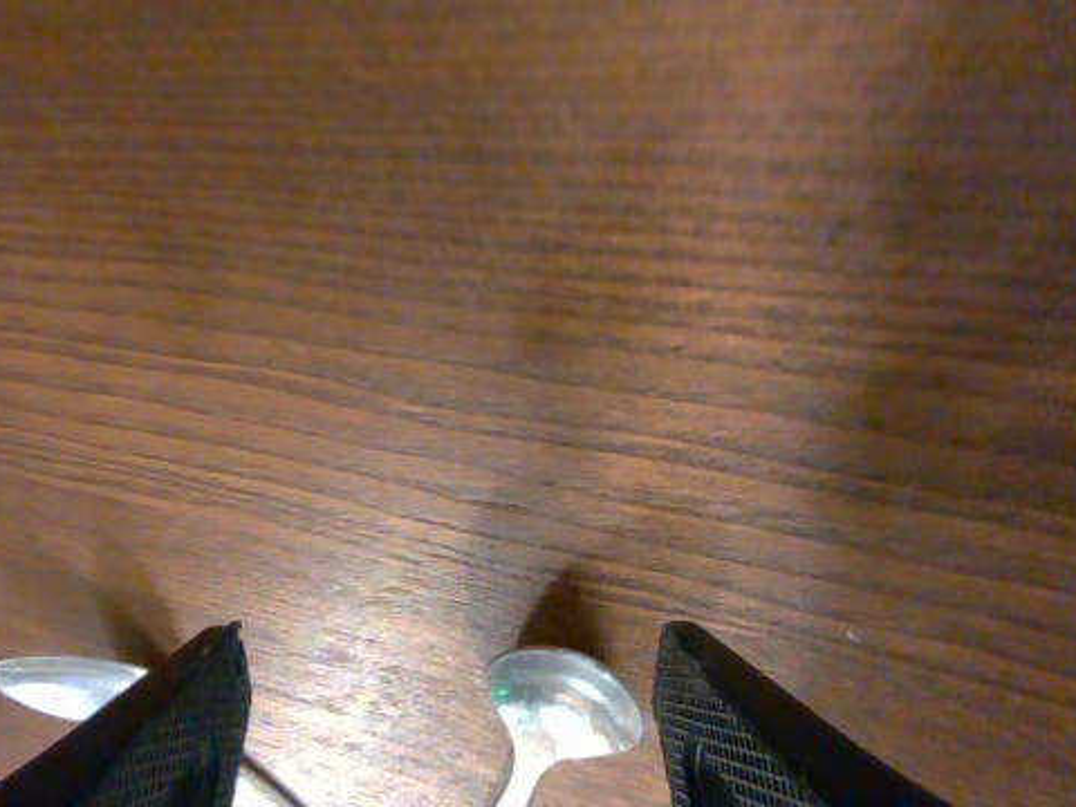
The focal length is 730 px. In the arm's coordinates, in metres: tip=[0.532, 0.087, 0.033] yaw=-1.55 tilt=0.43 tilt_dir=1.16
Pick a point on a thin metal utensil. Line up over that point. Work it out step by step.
Thin metal utensil: at (568, 707)
Where the gripper would land: (527, 551)
Error right in the picture ≈ 0.009 m
Error up in the picture ≈ -0.024 m
Picture right, in the arm's axes = (cos(yaw), sin(yaw)) = (cos(-1.55), sin(-1.55)) = (0.021, -1.000)
Picture up, in the arm's axes = (-sin(yaw), cos(yaw)) = (1.000, 0.021)
Move = error right · picture right + error up · picture up = 0.009 · (0.021, -1.000) + (-0.024) · (1.000, 0.021) = (-0.024, -0.010) m
Goal = tip + move = (0.532, 0.087) + (-0.024, -0.010) = (0.508, 0.077) m
Length of the move = √((-0.024)² + (-0.010)²) = 0.026 m
Lined up to begin with (within 0.02 m)? 0.026 ≥ 0.02, so no
